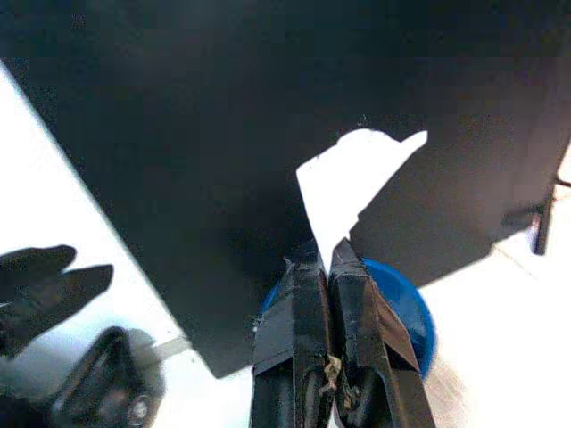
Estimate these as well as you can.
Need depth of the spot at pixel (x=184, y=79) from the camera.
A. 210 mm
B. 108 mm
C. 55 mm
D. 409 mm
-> D
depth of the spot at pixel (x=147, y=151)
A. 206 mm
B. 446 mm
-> B
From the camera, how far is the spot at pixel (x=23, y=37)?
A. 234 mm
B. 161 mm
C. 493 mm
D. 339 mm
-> D
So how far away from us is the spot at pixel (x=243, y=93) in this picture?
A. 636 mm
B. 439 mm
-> B
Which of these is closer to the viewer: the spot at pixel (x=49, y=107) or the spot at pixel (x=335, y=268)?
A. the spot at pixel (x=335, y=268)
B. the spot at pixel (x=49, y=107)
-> A
